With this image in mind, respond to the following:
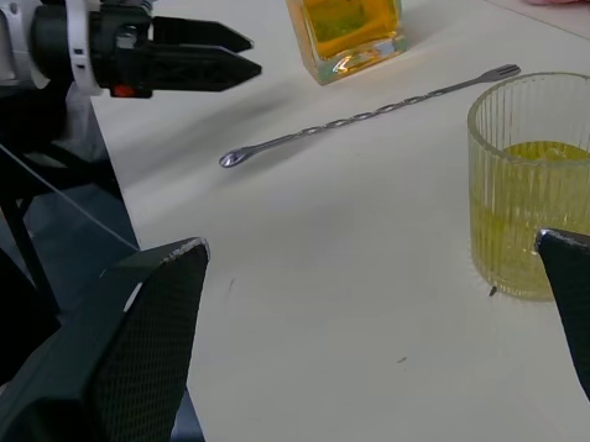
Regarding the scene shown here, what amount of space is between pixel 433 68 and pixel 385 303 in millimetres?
238

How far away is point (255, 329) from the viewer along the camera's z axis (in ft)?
0.909

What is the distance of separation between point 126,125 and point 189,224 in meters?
0.171

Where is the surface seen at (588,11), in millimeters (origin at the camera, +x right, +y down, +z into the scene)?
(259, -186, 411)

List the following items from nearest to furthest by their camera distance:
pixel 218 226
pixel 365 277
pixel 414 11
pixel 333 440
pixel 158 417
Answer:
pixel 158 417
pixel 333 440
pixel 365 277
pixel 218 226
pixel 414 11

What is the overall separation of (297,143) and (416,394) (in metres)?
0.220

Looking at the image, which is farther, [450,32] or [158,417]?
[450,32]

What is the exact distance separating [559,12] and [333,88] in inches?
8.51

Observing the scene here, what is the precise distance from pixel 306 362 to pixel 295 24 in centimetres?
30.3

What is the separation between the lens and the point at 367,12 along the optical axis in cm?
40.6

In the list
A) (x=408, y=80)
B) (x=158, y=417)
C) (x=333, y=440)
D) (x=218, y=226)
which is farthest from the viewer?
(x=408, y=80)

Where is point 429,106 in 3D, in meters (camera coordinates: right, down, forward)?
(0.106, -0.090, 0.377)

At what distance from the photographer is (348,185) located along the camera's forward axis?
33.8 cm

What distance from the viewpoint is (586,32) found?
1.278 feet

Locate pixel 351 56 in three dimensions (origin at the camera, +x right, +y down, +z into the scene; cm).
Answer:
(5.0, -14.6, 42.8)

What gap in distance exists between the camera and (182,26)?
37.5cm

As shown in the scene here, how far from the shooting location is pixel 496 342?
0.236 meters

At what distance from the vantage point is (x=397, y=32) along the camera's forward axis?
1.402ft

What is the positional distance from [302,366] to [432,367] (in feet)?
0.216

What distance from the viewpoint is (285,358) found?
0.260 meters

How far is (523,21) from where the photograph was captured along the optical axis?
427mm

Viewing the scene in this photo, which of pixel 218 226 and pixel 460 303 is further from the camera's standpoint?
pixel 218 226

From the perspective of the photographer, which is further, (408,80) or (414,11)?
(414,11)
